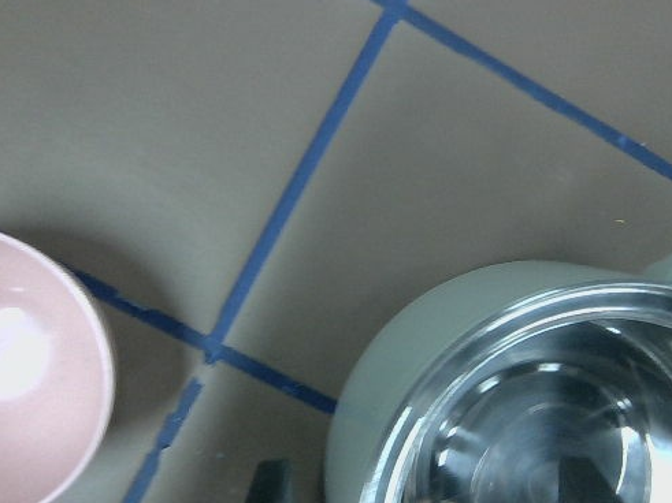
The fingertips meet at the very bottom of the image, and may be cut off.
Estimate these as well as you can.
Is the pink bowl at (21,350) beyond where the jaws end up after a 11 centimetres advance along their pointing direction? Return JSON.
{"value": true}
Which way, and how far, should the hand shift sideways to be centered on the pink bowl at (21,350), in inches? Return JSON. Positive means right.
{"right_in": -8.3}
